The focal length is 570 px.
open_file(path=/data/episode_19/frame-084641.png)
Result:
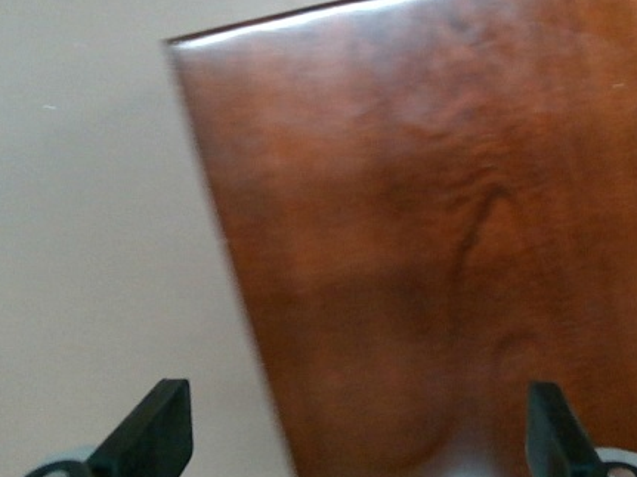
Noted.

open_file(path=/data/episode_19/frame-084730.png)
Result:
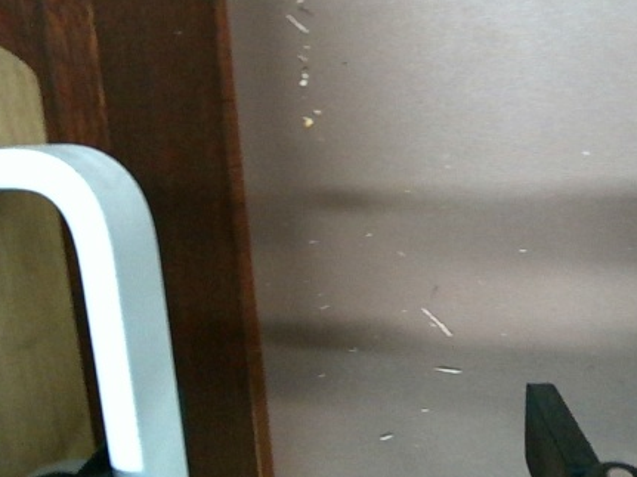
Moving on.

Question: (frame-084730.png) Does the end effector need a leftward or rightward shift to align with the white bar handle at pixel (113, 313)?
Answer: left

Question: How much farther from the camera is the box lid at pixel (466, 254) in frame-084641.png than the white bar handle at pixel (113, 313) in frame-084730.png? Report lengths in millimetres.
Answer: 223mm

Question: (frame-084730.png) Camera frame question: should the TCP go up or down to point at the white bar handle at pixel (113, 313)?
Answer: up

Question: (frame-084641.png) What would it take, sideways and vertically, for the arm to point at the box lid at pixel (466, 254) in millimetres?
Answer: 49mm right, then 10mm up

